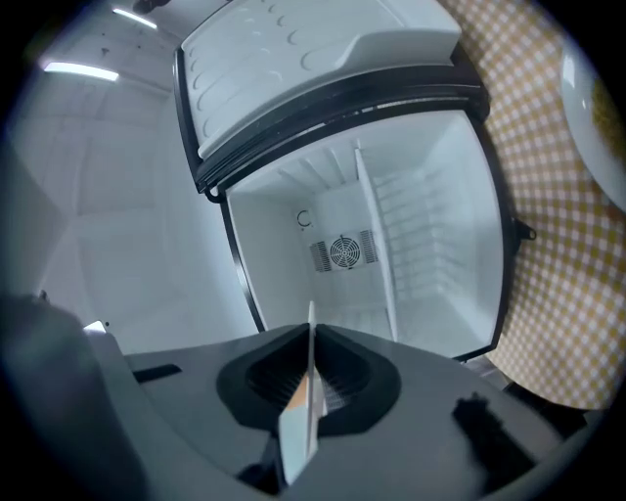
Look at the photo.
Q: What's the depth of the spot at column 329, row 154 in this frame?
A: 21.0 cm
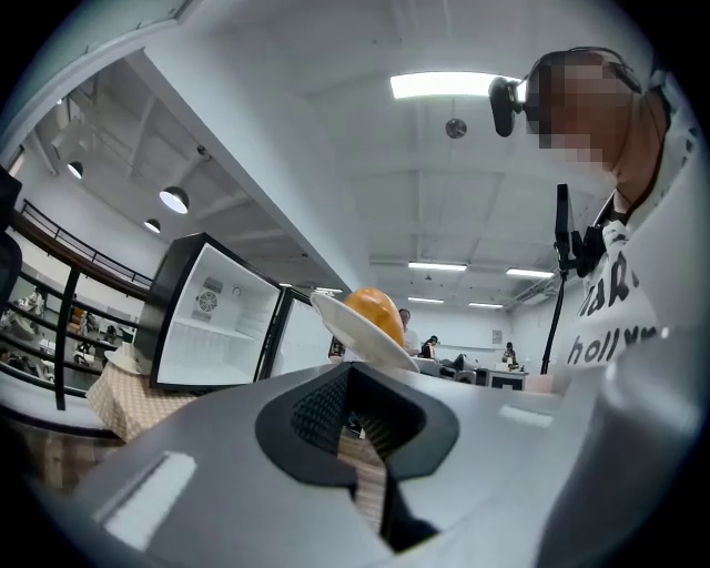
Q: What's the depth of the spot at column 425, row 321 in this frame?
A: 612.6 cm
